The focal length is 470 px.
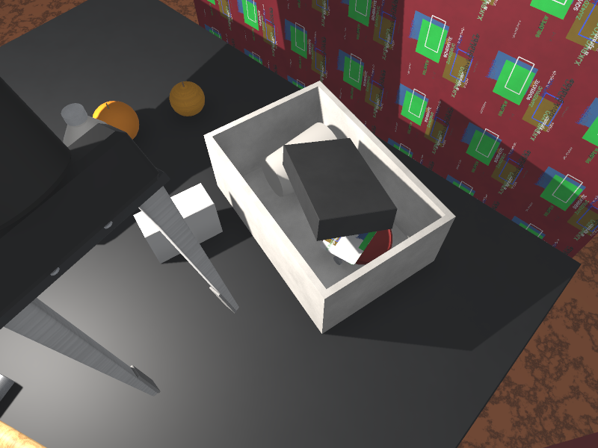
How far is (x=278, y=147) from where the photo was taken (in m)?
0.771

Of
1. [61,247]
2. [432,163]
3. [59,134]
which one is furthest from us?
[432,163]

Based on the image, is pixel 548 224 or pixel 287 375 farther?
pixel 548 224

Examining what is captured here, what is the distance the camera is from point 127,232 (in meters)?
0.724

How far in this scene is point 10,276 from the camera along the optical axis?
21.9cm

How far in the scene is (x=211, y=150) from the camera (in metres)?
0.673

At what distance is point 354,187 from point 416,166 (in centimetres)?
23.5

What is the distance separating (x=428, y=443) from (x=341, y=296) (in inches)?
8.03

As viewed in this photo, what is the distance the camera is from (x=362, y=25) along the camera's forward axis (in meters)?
0.914

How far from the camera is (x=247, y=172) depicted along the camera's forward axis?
2.531 feet

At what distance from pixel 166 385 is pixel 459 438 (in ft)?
1.206

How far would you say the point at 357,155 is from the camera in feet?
2.112

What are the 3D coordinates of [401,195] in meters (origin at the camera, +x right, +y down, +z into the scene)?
(0.144, -0.040, 0.659)

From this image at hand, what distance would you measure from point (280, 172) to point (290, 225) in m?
0.088

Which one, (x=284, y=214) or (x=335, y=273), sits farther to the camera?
(x=284, y=214)

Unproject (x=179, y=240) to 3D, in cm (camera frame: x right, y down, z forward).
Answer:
(-7.1, 1.0, 27.9)

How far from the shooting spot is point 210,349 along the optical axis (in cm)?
62.4
